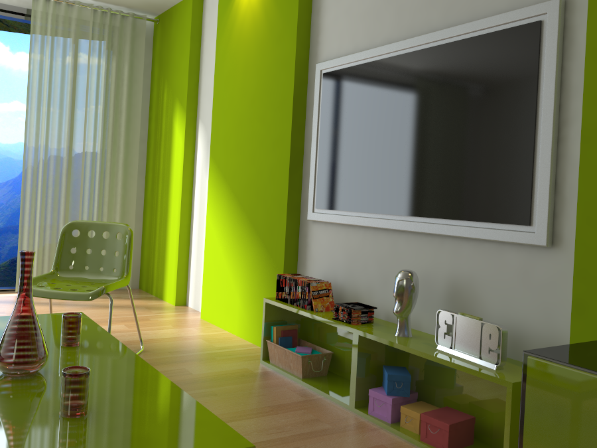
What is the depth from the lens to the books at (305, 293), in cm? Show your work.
Opposite edges: (276, 285), (333, 300)
Real size parallel to the image plane ≈ 32.7 cm
Apparent size = √((333 − 276)² + (300 − 285)²) = 59 px
Focal length ≈ 590 px
Distance = focal length × real size ÷ apparent size = 590 × 32.7 ÷ 59 = 327.0 cm
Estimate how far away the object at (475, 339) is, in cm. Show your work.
Opposite edges: (436, 325), (506, 350)
Real size parallel to the image plane ≈ 29.5 cm
Apparent size = √((506 − 436)² + (350 − 325)²) = 74 px
Distance = focal length × real size ÷ apparent size = 590 × 29.5 ÷ 74 = 235.2 cm
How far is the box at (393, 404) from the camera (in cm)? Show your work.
Opposite edges: (368, 399), (417, 399)
Real size parallel to the image plane ≈ 21.7 cm
Apparent size = 417 − 368 = 49 px
Distance = focal length × real size ÷ apparent size = 590 × 21.7 ÷ 49 = 261.3 cm
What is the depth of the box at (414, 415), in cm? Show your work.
Opposite edges: (422, 401), (408, 430)
Real size parallel to the image plane ≈ 13.8 cm
Apparent size = √((422 − 408)² + (430 − 401)²) = 32 px
Distance = focal length × real size ÷ apparent size = 590 × 13.8 ÷ 32 = 254.4 cm
